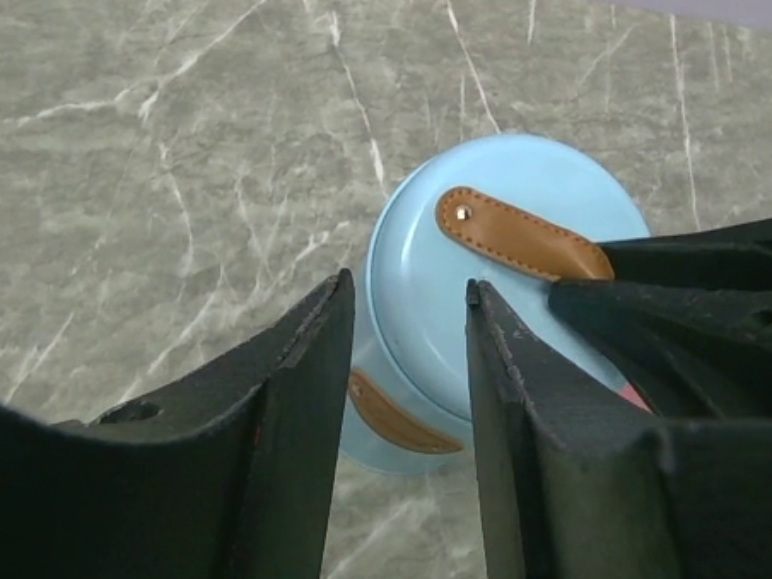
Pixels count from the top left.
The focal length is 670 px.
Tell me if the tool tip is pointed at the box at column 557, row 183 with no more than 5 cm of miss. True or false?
false

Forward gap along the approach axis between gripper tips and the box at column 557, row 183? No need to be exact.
8 cm

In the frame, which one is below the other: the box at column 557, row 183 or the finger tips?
the finger tips

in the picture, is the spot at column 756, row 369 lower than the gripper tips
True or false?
true

